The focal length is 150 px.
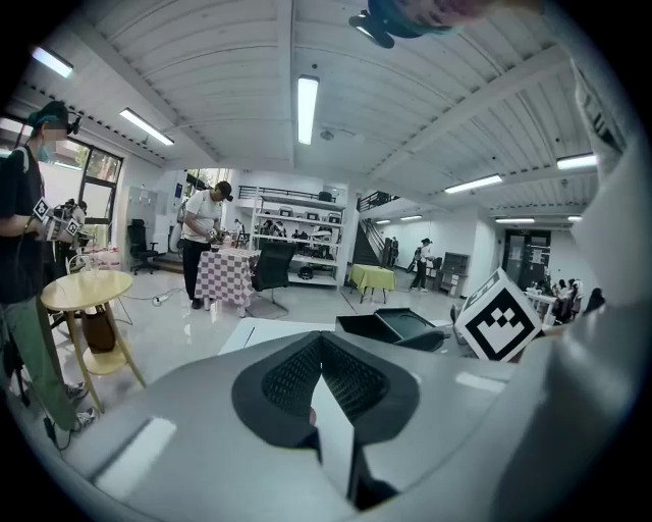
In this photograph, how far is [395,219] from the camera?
19.625 feet

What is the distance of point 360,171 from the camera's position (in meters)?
3.568

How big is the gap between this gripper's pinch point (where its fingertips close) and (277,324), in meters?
0.384

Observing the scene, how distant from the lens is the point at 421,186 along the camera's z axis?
356.0 cm

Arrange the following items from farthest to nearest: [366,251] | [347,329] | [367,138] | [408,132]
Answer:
1. [366,251]
2. [367,138]
3. [408,132]
4. [347,329]

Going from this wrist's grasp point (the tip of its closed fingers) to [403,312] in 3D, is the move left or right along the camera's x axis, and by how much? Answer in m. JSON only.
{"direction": "right", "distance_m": 0.254}

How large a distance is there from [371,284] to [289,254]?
1.640 meters

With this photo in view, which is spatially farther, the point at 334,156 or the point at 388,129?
the point at 334,156

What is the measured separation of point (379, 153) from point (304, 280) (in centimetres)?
307.8

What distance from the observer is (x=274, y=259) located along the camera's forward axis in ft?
5.912

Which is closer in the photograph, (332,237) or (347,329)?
(347,329)

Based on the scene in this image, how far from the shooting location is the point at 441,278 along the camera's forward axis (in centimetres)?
451.6

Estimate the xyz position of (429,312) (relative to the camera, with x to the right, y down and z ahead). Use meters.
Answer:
(2.179, 1.093, 2.687)

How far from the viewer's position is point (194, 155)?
2.718m

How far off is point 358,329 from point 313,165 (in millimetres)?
4030

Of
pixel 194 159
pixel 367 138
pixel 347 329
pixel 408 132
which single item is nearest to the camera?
pixel 347 329

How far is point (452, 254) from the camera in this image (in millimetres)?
4156

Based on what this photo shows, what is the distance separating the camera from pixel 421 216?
202.57 inches

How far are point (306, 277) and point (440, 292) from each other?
4494 mm

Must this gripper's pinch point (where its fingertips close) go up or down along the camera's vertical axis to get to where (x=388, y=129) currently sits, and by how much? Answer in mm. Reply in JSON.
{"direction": "up", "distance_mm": 2084}

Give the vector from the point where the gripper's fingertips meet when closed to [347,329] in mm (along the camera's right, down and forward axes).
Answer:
(65, 152, 310)

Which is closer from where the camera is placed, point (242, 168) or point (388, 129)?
point (388, 129)

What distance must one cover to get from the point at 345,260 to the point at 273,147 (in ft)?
10.235

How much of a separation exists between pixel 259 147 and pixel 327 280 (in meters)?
3.434

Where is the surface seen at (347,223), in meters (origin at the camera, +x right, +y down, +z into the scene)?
(0.636, -0.894, 3.803)

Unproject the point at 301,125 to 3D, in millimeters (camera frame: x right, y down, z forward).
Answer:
(-287, -1768, 1656)

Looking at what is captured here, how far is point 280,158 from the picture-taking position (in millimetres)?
3304
